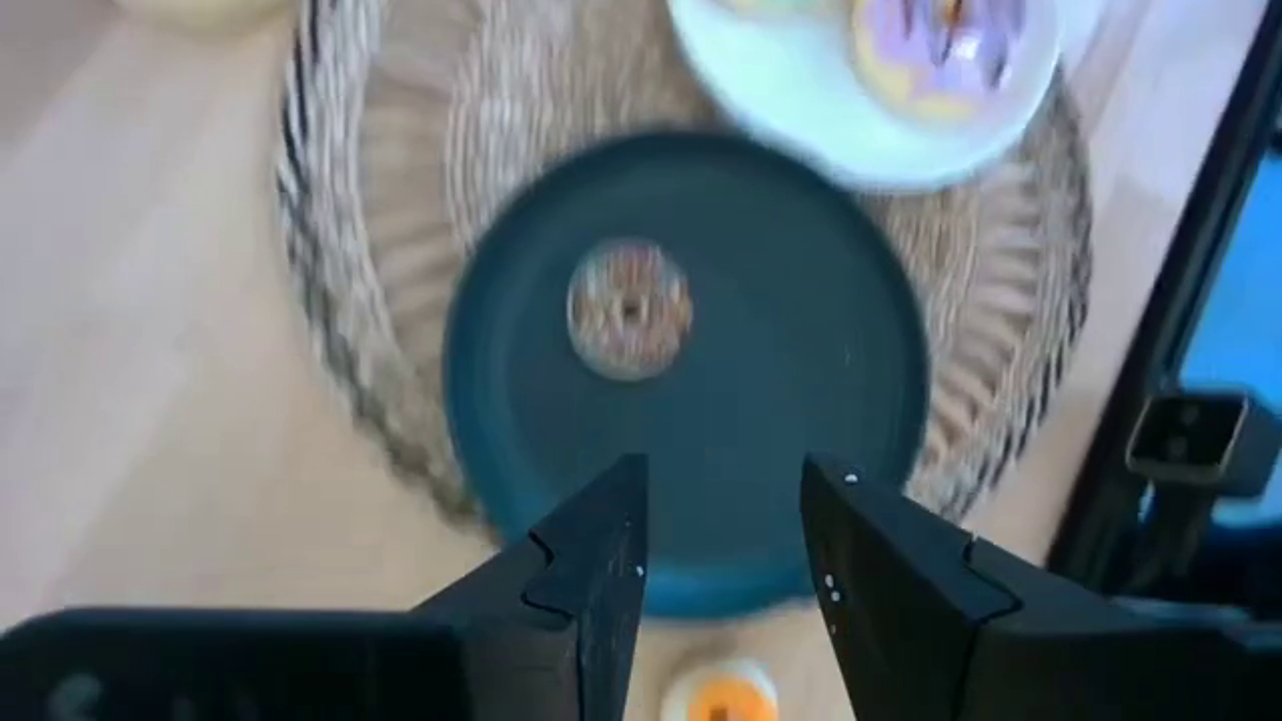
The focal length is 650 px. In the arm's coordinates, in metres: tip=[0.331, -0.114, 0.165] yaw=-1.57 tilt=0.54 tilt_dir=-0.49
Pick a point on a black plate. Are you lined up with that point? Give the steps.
Black plate: pixel (794, 377)
Spot straight below the gripper: (565, 459)
Error right in the image ≈ 0.097 m
Error up in the image ≈ 0.034 m
Image right, in the arm's axes = (cos(yaw), sin(yaw)) = (cos(-1.57), sin(-1.57)) = (0.001, -1.000)
Image up, in the arm's axes = (-sin(yaw), cos(yaw)) = (1.000, 0.001)
Move = error right × image right + error up × image up = 0.097 × (0.001, -1.000) + 0.034 × (1.000, 0.001) = (0.034, -0.097) m
New position = tip + move = (0.331, -0.114) + (0.034, -0.097) = (0.365, -0.211) m
Distance to move = √(0.034² + (-0.097)²) = 0.103 m
Lined up (within 0.02 m)? 0.103 ≥ 0.02, so no
